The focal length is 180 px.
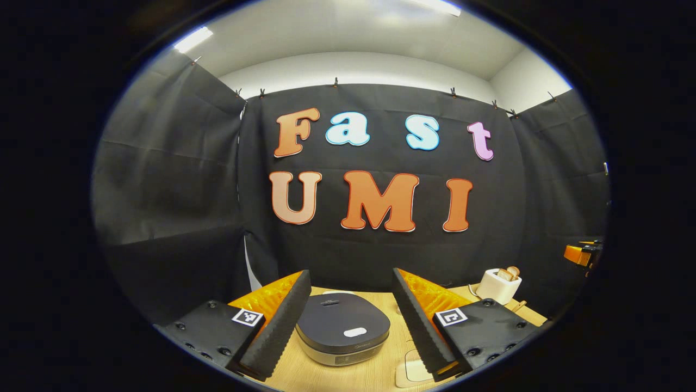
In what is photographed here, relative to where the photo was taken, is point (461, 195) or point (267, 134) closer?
point (461, 195)

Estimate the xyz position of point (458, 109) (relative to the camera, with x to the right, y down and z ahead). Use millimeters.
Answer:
(680, -624, 780)

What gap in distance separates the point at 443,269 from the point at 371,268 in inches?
15.94

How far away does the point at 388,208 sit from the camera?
0.806 meters

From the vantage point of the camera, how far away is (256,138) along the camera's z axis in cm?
90.8

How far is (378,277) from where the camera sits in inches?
31.79

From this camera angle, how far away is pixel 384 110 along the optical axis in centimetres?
82.5

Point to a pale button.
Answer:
[354,332]

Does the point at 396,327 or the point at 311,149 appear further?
the point at 311,149

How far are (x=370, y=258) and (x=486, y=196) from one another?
75.9 cm

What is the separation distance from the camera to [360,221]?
813mm

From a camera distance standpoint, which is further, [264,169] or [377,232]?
[264,169]

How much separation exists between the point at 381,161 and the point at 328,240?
51.7cm

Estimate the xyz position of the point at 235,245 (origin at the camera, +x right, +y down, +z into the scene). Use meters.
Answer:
(-0.651, 0.311, 0.818)

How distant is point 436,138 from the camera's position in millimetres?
792

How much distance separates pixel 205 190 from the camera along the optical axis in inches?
25.60

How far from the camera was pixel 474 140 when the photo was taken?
76.3 centimetres

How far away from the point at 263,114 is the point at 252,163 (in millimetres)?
371
